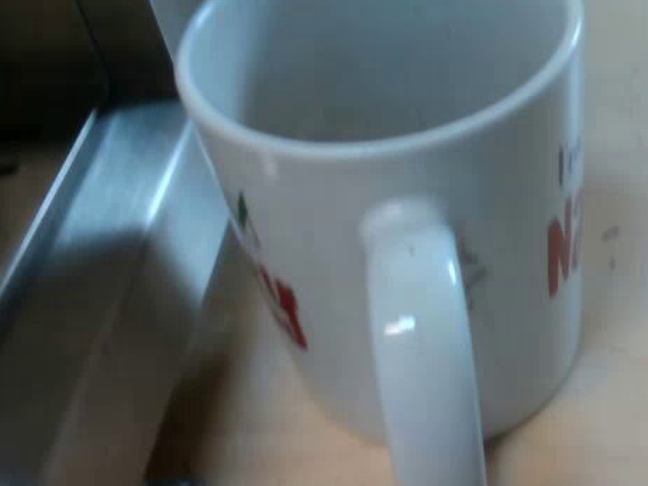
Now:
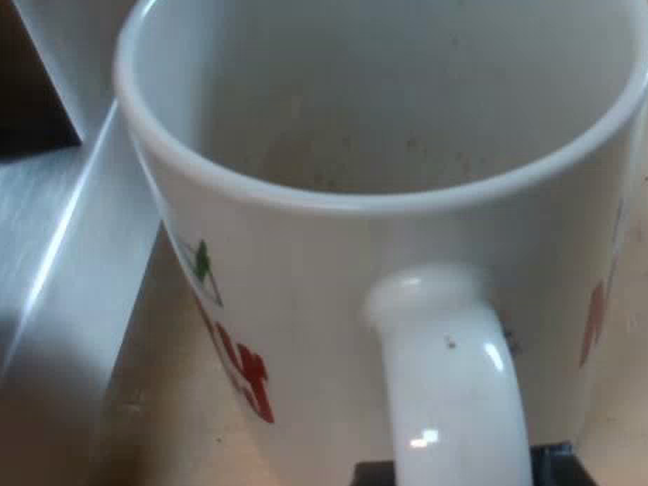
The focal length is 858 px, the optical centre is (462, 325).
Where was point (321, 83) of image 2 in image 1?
[388, 53]
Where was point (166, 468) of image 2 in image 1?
[245, 373]
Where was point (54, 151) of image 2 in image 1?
[163, 104]
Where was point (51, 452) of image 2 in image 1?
[162, 344]
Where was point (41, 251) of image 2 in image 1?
[156, 183]
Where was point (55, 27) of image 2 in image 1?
[168, 0]
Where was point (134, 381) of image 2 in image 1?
[217, 303]
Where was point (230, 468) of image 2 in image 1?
[298, 374]
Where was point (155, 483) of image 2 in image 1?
[236, 384]
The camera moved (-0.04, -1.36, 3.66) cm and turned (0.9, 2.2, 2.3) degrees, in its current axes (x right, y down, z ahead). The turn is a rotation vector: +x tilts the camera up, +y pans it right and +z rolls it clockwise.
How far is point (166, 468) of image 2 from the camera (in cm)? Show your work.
Match in image 1: (245, 373)
Lens distortion: small
Corrected for the turn = (245, 373) rotated by (-0.9, -2.2, -2.3) degrees = (212, 397)
Parallax in y = 397 - 468 = -71 px
Pixels from centre = 397 - 325 = 72 px
Depth = (focal length · move down - pixels from centre · move ahead) / parallax = (858 · (-1.36) - 72 · 3.66) / (-71) = (-1166.88 - 263.52) / (-71) = -1430.4 / (-71) = 20.1 cm
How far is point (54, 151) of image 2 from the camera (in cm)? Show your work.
Match in image 1: (163, 104)
Lens distortion: small
Corrected for the turn = (163, 104) rotated by (-0.9, -2.2, -2.3) degrees = (118, 128)
Parallax in x = 118 - 54 = 64 px
Pixels from centre = 118 - 462 = -344 px
Depth = (focal length · move right - pixels from centre · move ahead) / parallax = (858 · (-0.04) - (-344) · 3.66) / 64 = (-34.32 - (-1259.04)) / 64 = 1224.72 / 64 = 19.1 cm
